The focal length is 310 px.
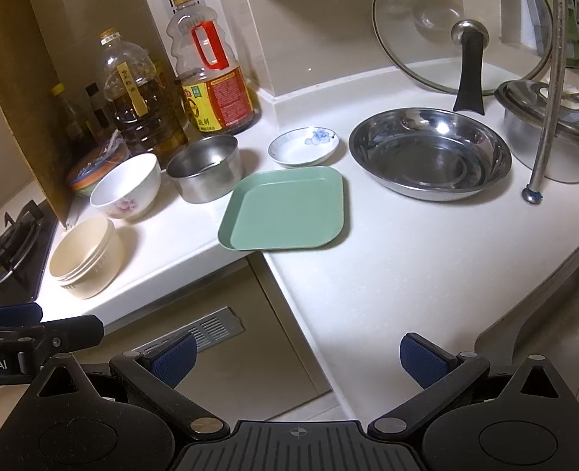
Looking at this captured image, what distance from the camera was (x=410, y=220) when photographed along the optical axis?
0.31m

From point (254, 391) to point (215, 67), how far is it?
0.69 meters

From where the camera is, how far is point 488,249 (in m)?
0.26

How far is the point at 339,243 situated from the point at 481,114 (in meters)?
0.38

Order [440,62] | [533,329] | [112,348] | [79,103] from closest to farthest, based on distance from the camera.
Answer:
1. [533,329]
2. [112,348]
3. [440,62]
4. [79,103]

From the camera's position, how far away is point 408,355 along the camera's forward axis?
4.61 inches

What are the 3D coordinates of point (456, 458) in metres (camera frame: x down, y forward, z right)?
(0.039, 0.039, 0.030)

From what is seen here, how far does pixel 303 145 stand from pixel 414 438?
1.461ft

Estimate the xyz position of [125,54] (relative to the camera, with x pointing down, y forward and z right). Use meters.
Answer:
(-0.301, 0.401, -0.269)

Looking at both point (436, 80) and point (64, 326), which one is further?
point (436, 80)

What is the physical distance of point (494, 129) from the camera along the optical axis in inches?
16.00

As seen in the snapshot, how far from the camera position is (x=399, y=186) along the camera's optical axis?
31.4 cm

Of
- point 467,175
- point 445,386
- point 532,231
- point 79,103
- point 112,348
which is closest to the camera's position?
point 445,386

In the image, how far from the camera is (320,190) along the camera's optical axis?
373mm

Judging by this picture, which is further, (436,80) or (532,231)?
(436,80)

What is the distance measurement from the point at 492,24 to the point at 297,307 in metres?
0.66

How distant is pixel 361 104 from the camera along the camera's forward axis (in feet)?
1.73

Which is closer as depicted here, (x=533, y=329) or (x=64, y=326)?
(x=64, y=326)

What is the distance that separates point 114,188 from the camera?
45.6cm

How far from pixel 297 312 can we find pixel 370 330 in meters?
0.07

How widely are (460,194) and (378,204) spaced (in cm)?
9.3

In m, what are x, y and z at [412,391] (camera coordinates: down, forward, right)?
(0.113, 0.197, 0.090)

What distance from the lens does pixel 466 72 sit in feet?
1.31
